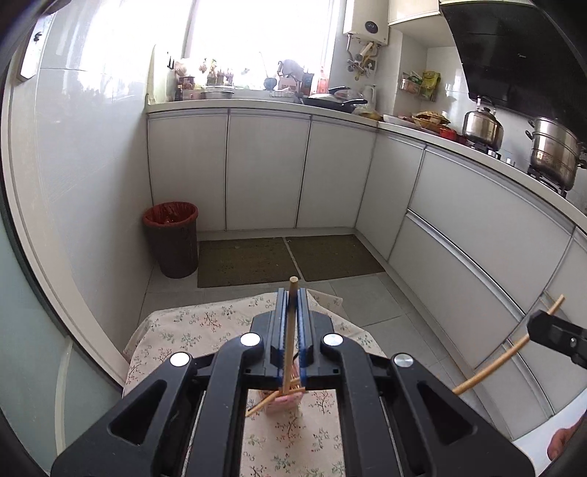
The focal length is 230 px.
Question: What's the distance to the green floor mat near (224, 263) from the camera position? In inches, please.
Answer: 44.0

